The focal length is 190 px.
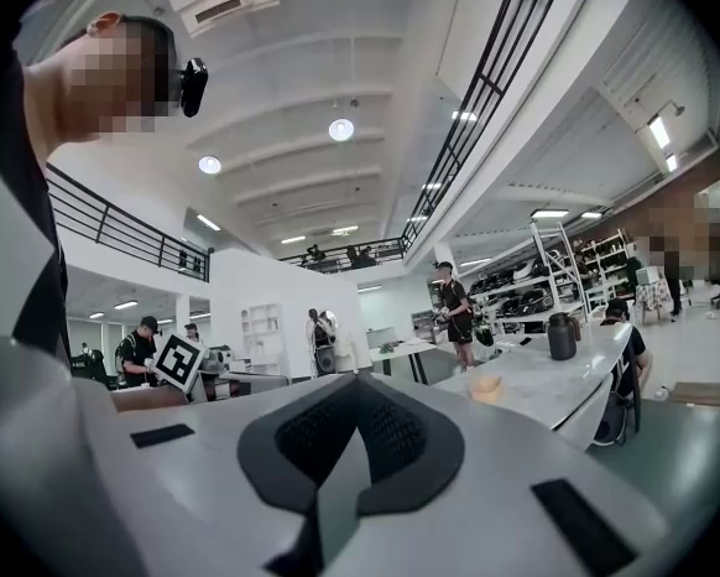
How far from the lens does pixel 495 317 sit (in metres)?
2.35

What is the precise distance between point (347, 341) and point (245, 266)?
10.144ft

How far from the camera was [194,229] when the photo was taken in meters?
5.63

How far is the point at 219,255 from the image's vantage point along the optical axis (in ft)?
14.19

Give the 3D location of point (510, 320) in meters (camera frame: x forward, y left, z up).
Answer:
(2.047, -1.953, -0.422)

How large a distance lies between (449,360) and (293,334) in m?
3.42

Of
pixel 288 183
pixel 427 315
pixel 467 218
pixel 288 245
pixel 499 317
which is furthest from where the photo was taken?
pixel 288 245

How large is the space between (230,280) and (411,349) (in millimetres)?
4500

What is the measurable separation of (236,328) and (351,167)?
591.4 cm

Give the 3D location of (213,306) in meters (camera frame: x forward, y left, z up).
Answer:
(4.084, 3.760, -0.483)

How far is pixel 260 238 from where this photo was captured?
300.69 inches

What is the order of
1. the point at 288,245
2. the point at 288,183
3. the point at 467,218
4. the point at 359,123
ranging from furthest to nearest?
the point at 288,245 > the point at 288,183 > the point at 359,123 > the point at 467,218

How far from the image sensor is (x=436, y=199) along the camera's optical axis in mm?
3642

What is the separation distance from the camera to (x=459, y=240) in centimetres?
405.5

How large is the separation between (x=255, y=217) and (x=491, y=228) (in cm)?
818.4

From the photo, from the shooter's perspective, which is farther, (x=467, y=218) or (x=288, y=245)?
(x=288, y=245)

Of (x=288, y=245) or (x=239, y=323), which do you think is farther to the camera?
(x=288, y=245)

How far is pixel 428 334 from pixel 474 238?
3.85 meters

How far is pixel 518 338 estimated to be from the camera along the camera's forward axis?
7.262 feet

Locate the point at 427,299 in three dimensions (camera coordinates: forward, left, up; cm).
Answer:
(684.3, -254.4, -40.6)

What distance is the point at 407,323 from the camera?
21.756 ft

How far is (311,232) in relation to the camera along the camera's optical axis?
8716 mm

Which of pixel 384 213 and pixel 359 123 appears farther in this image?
pixel 384 213
